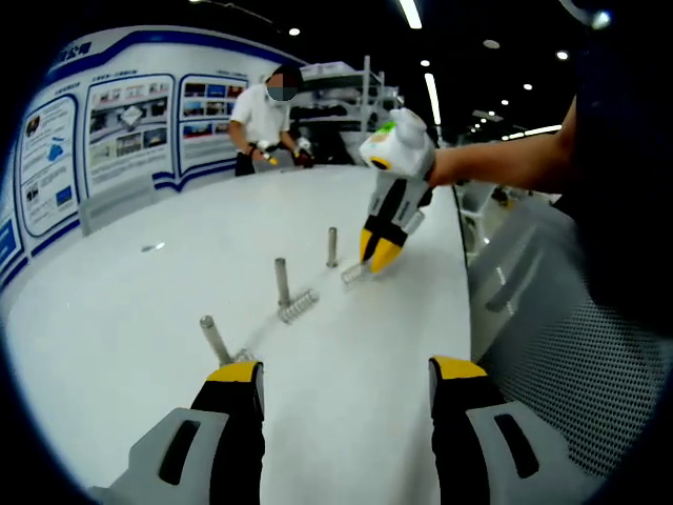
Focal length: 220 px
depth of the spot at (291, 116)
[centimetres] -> ~216.3cm
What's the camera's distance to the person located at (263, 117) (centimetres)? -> ~123.4cm
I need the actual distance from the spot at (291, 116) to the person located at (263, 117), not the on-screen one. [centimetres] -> ~115.2cm
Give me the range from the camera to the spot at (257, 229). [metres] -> ~0.445m
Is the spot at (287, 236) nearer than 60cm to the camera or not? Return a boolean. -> true
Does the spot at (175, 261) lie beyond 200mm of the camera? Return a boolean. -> true
